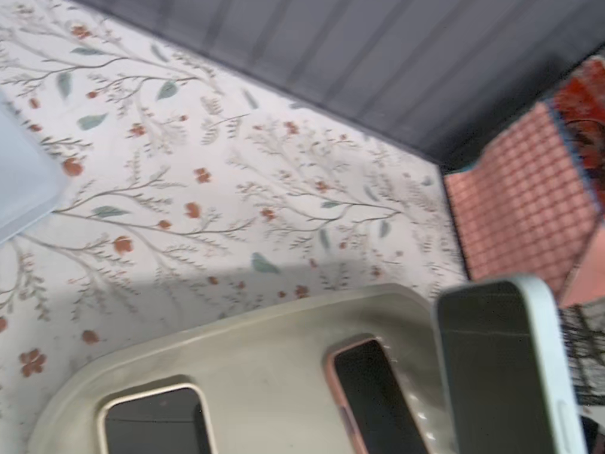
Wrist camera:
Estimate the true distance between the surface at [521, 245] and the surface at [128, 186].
0.429 m
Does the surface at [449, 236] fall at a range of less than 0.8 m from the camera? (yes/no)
yes
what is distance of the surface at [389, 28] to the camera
0.487 m
